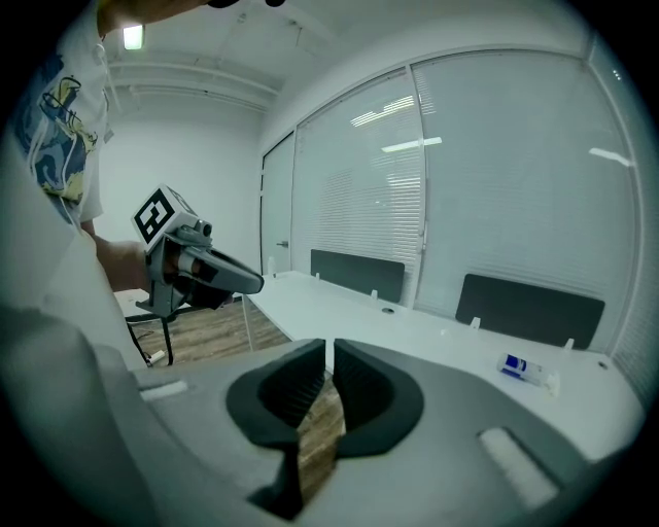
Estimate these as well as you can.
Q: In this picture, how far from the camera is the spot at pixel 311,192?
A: 134.0cm.
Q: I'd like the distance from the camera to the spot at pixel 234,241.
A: 218.6cm.
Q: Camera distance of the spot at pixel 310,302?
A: 87.5cm.
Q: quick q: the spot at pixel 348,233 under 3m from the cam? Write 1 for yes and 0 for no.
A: 1
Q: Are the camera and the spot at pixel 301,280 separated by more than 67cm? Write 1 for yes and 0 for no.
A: 1
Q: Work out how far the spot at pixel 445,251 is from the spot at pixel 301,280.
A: 103.8cm.
